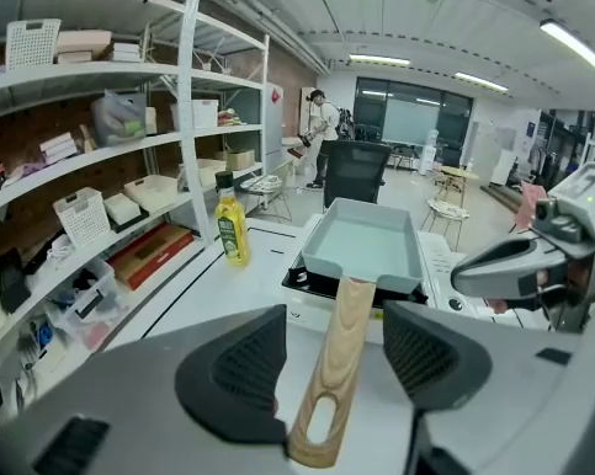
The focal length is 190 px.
In this picture, how far from the camera is the spot at pixel (281, 96)?
Options: 2.03 m | 0.99 m
Answer: 2.03 m
How far apart, point to point, are the spot at pixel (388, 80) and the spot at pixel (242, 151)?
Options: 4.84 m | 2.72 m
Answer: 4.84 m
What's the depth of the spot at pixel (200, 115) in this frame?
Options: 1.16 m | 0.73 m
Answer: 1.16 m
Estimate the camera's range to the spot at pixel (242, 151).
Options: 2.48 m | 3.51 m | 1.76 m | 1.24 m
Answer: 1.76 m
Identify whichever of the spot at pixel (388, 80) and the spot at pixel (457, 192) lies farther from the camera.
Options: the spot at pixel (457, 192) | the spot at pixel (388, 80)
Answer: the spot at pixel (388, 80)
How far does the spot at pixel (366, 80) lie from the point of view of this shot?
Options: 8.01 m | 0.84 m | 3.78 m | 1.78 m
Answer: 3.78 m
Please estimate how far the spot at pixel (457, 192) lies from the spot at pixel (366, 80).
Options: 2.11 m | 3.87 m
Answer: 3.87 m
From the camera, how far is the spot at pixel (212, 101)?
Options: 0.56 m | 1.21 m
Answer: 1.21 m
